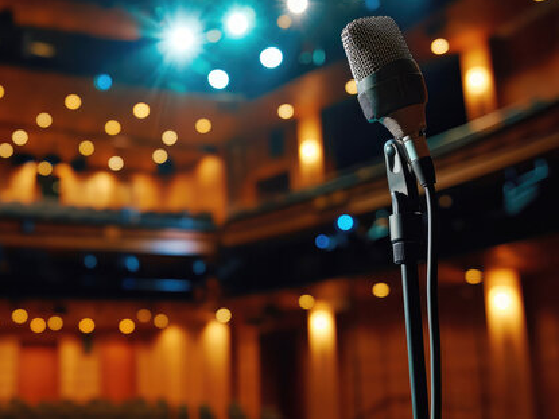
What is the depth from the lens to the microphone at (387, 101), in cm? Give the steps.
Edges: (374, 16), (421, 186)
Real span parallel to the image plane ~ 33.7 cm
Apparent span = sqrt((421 - 374)**2 + (186 - 16)**2) = 176 px
Focal length ~ 700 px
Distance from the camera = focal length * real span / apparent span = 700 * 33.7 / 176 = 134.0 cm
